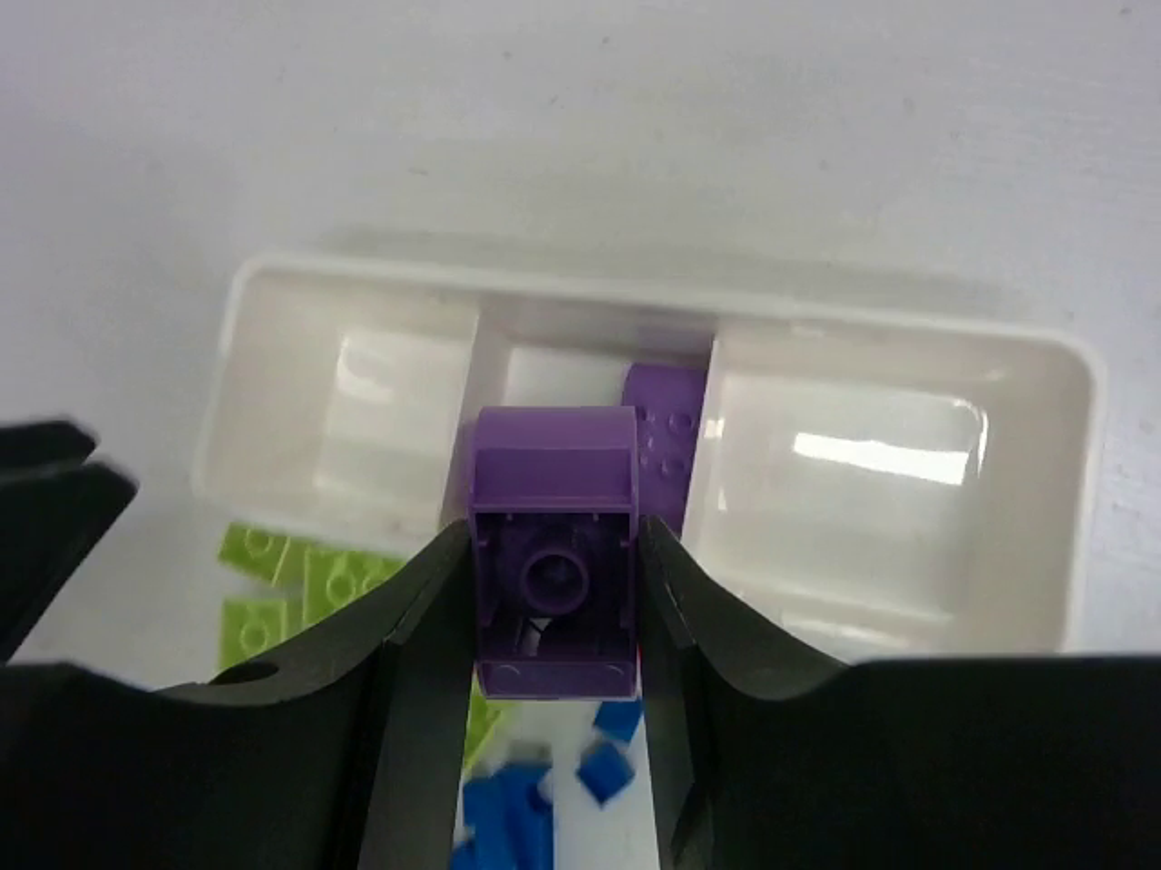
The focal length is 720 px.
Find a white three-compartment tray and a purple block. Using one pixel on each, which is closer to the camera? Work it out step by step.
White three-compartment tray: pixel (893, 484), depth ~ 25.5 cm
Purple block: pixel (554, 470), depth ~ 13.3 cm
Depths: 13.3 < 25.5
Closer: purple block
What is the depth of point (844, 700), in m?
0.038
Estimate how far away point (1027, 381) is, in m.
0.213
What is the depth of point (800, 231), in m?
0.275
